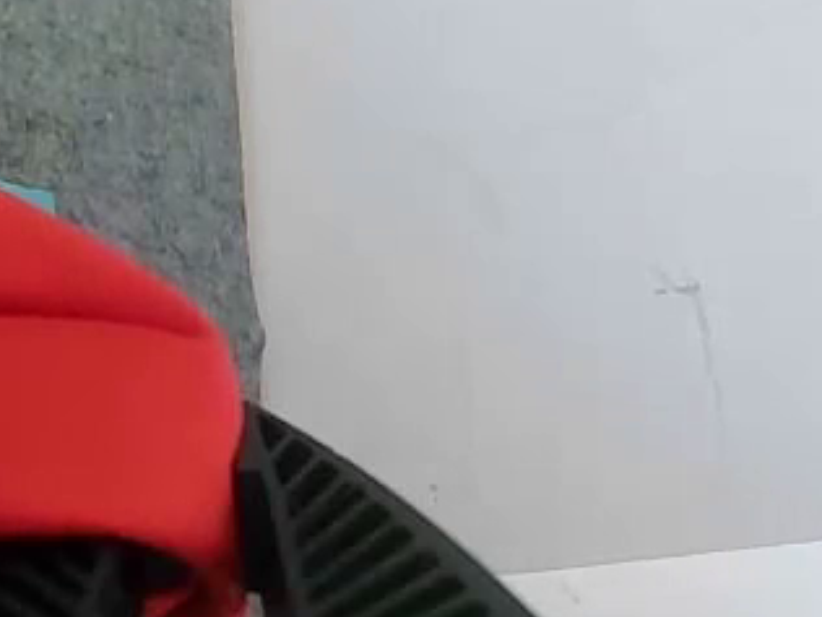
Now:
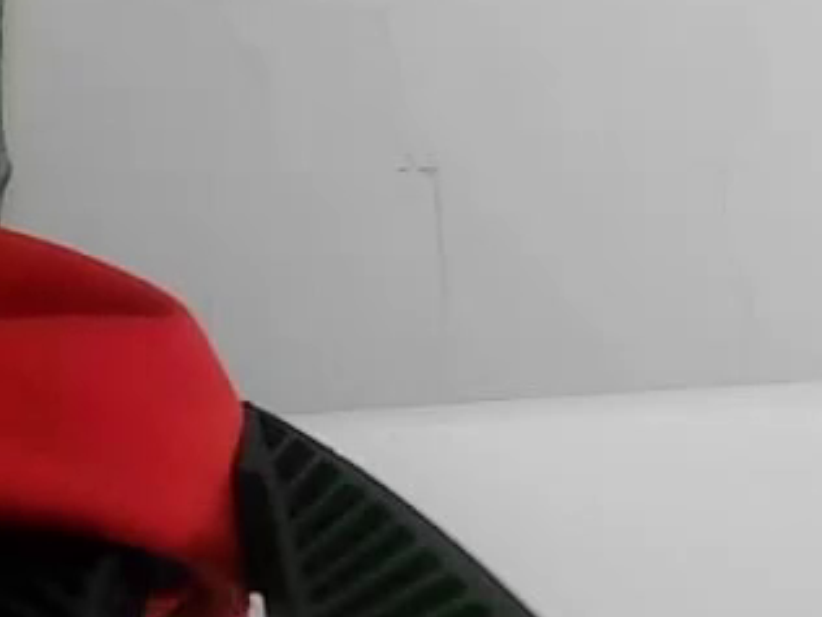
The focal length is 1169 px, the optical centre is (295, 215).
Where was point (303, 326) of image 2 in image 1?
[568, 471]
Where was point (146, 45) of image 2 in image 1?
[374, 197]
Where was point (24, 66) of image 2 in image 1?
[264, 235]
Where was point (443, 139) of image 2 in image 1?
[692, 253]
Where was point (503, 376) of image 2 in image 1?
[802, 511]
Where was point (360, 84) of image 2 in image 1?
[592, 206]
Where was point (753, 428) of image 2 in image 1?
out of view
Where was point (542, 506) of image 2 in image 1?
out of view
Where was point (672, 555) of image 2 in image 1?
out of view
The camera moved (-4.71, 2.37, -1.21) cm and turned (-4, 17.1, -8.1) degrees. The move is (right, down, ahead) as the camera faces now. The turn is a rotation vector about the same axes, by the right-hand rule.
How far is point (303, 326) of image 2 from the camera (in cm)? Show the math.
In image 1: (568, 471)
Lens distortion: small
Without the rotation = (568, 471) rotated by (4, -17.1, 8.1) degrees = (182, 392)
Parallax in x = 182 - 303 = -121 px
Pixels from centre = 182 - 295 = -113 px
Depth = (focal length * move right - pixels from centre * move ahead) / parallax = (1169 * (-4.71) - (-113) * (-1.21)) / (-121) = (-5505.99 - 136.73) / (-121) = -5642.72 / (-121) = 46.6 cm
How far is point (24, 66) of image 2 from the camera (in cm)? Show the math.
In image 1: (264, 235)
Lens distortion: small
Without the rotation = (264, 235) rotated by (4, -17.1, 8.1) degrees = (-95, 121)
Parallax in x = -95 - 24 = -119 px
Pixels from centre = -95 - 295 = -390 px
Depth = (focal length * move right - pixels from centre * move ahead) / parallax = (1169 * (-4.71) - (-390) * (-1.21)) / (-119) = (-5505.99 - 471.9) / (-119) = -5977.89 / (-119) = 50.2 cm
